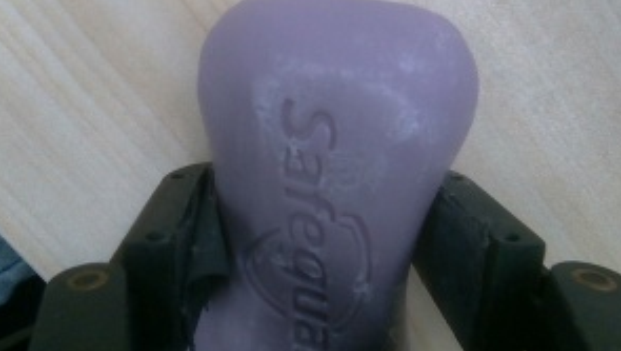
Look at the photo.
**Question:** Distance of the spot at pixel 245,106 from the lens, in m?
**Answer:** Depth: 0.069 meters.

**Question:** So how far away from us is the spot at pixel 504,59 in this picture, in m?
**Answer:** Roughly 0.108 meters.

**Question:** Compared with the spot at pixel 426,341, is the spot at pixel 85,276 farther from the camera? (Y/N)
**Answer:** N

